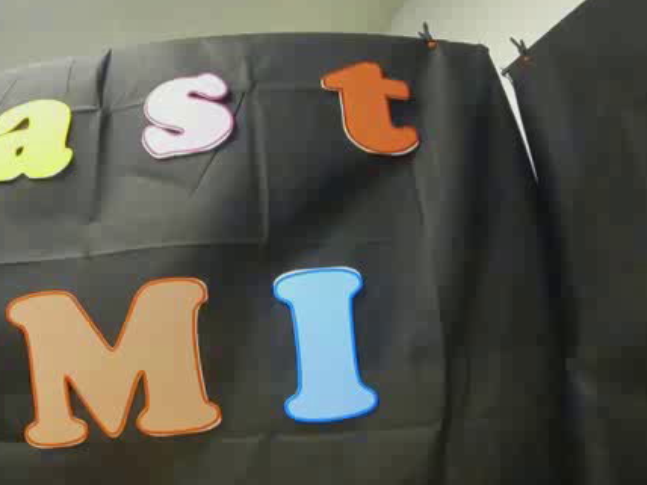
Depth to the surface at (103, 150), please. 0.987 metres
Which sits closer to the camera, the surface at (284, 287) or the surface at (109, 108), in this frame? the surface at (284, 287)
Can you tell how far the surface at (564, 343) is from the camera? 0.950 metres
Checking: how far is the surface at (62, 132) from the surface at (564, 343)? 1.198 metres
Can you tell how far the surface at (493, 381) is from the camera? 0.890 metres
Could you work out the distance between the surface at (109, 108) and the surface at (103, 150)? 0.146 metres
